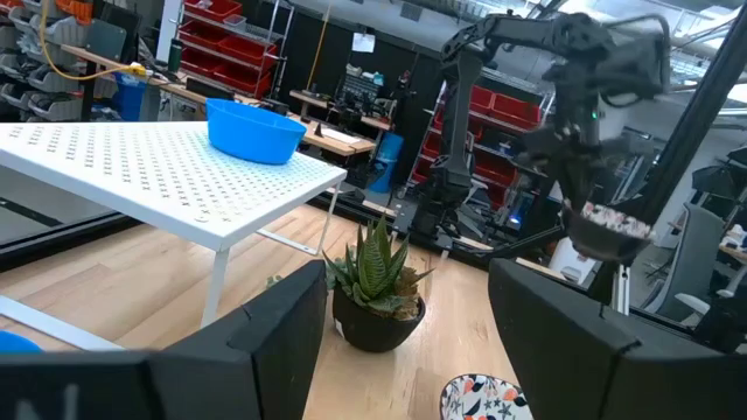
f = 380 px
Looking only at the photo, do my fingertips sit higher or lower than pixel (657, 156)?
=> lower
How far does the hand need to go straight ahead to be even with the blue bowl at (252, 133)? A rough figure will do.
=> around 32 cm
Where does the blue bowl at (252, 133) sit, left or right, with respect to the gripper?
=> left
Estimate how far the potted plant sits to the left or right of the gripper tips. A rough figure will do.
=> 1 cm to the left
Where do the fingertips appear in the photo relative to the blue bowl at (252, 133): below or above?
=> below
